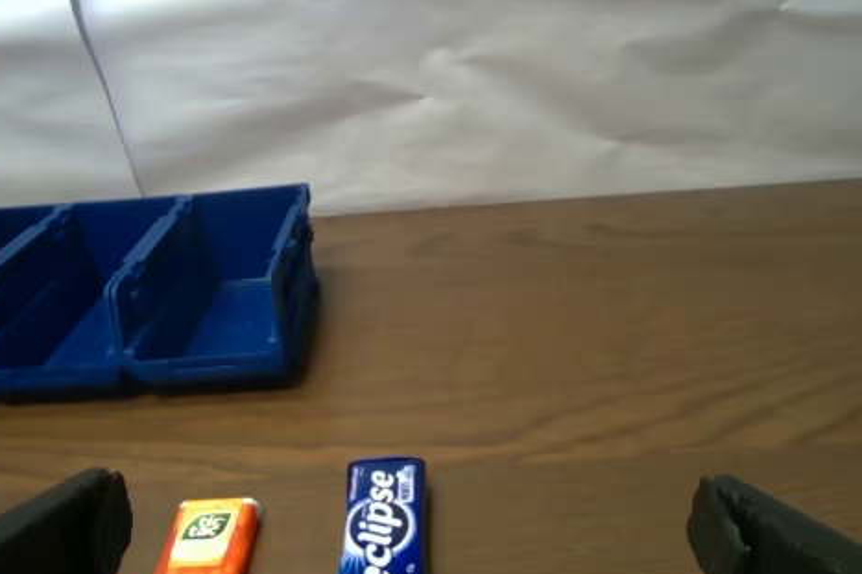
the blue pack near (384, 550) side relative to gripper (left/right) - Left.
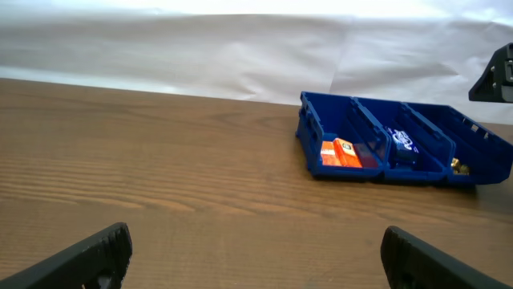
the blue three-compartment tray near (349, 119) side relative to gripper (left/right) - Right.
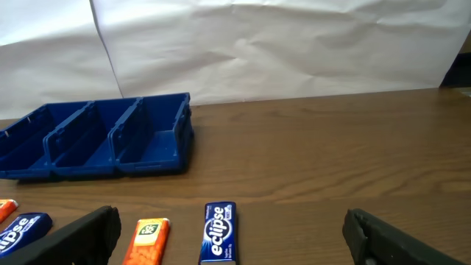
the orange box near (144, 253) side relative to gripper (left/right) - Left.
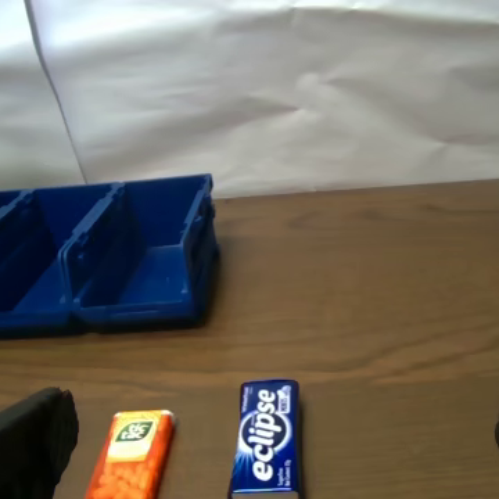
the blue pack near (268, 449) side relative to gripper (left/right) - Left.
